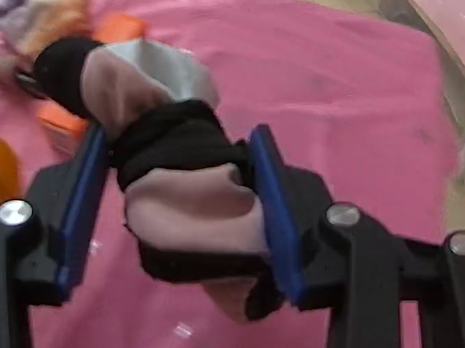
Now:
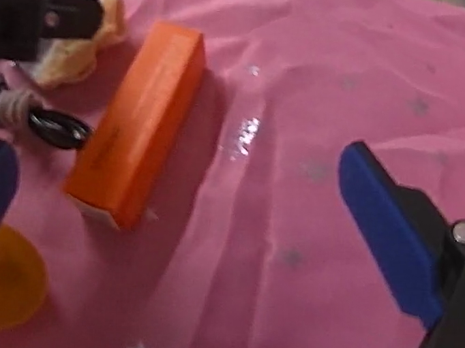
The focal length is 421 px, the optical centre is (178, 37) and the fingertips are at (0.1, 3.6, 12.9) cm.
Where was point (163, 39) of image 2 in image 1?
[115, 25]
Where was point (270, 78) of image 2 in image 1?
[196, 59]
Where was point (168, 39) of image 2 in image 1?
[118, 24]
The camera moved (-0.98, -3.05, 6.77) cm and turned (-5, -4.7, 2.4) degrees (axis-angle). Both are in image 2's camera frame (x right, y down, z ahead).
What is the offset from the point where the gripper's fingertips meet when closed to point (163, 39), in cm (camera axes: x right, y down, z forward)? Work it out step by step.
Match in image 1: (115, 25)
Lens distortion: small
Corrected for the turn = (115, 25) rotated by (5, 4.7, -2.4) degrees = (148, -10)
Shift in y = -10 - 39 = -49 px
Pixels from centre = -10 - 37 = -47 px
Depth = (focal length * move down - pixels from centre * move ahead) / shift = (421 * (-3.05) - (-47) * 6.77) / (-49) = (-1284.05 - (-318.19)) / (-49) = -965.86 / (-49) = 19.7 cm
Right of the camera = (x - centre x) * depth / focal length = (163 - 178) * 19.7 / 421 = -0.7 cm
Down from the camera = (y - centre y) * depth / focal length = (39 - 37) * 19.7 / 421 = 0.1 cm
From the fingertips = (right, down, depth) - fingertips = (-0.7, 0.1, 19.7) - (0.1, 3.6, 12.9) = (-0.8, -3.5, 6.8) cm
Between the fingers? no
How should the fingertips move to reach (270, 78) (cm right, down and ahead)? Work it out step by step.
Match in image 1: (196, 59)
Lens distortion: small
Corrected for the turn = (196, 59) rotated by (5, 4.7, -2.4) degrees = (231, 21)
Shift in y = 21 - 78 = -57 px
Pixels from centre = 21 - 37 = -16 px
Depth = (focal length * move down - pixels from centre * move ahead) / shift = (421 * (-3.05) - (-16) * 6.77) / (-57) = (-1284.05 - (-108.32)) / (-57) = -1175.73 / (-57) = 20.6 cm
Right of the camera ≈ 4.6 cm
Down from the camera ≈ 2.1 cm
From the fingertips = (right, down, depth) - fingertips = (4.6, 2.1, 20.6) - (0.1, 3.6, 12.9) = (4.5, -1.5, 7.7) cm
Between the fingers? no
